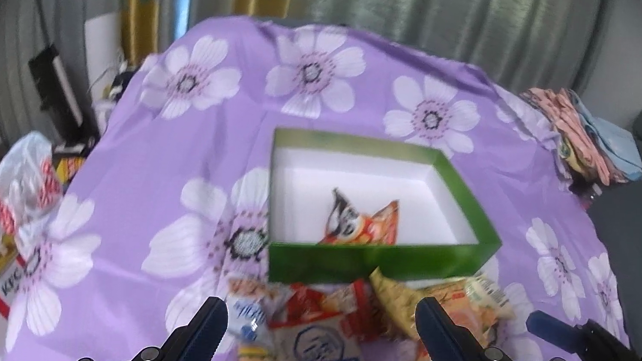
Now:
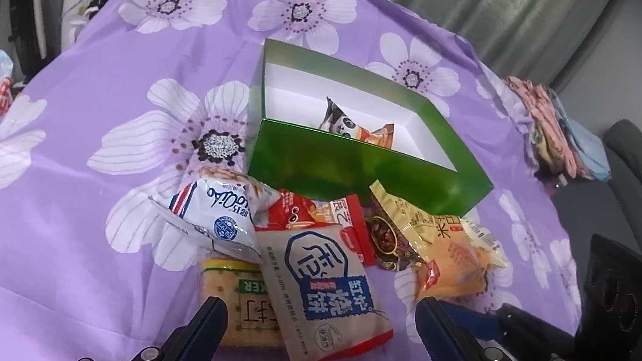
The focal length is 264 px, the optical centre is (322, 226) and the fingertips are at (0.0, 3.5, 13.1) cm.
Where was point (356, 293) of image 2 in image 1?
out of view
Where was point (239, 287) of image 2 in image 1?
out of view
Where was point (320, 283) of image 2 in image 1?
out of view
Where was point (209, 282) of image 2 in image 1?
out of view
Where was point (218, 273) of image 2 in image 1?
[249, 358]
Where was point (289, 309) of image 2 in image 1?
out of view
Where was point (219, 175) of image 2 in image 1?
[241, 291]
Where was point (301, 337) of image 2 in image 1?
out of view
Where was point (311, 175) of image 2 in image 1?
[322, 268]
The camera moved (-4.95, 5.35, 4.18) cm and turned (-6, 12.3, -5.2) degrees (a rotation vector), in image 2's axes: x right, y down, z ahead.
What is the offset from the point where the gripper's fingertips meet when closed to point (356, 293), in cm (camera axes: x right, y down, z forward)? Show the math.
In image 1: out of view, so can't triangulate
Depth by eye ≈ 15.4 cm
Right of the camera = (x - centre x) * depth / focal length = (356 - 322) * 15.4 / 264 = 2.0 cm
Down from the camera = (y - centre y) * depth / focal length = (293 - 226) * 15.4 / 264 = 3.9 cm
Offset = (right, down, depth) - fingertips = (2.0, 3.9, 15.4) - (0.0, 3.5, 13.1) = (2.0, 0.4, 2.3) cm
Would the fingertips close on that exact spot? no
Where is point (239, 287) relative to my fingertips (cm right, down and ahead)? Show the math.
In image 1: out of view, so can't triangulate
Depth by eye ≈ 14.1 cm
Right of the camera ≈ -4.6 cm
Down from the camera ≈ 3.4 cm
Offset = (right, down, depth) - fingertips = (-4.6, 3.4, 14.1) - (0.0, 3.5, 13.1) = (-4.6, -0.1, 1.0) cm
Would the fingertips close on that exact spot? maybe
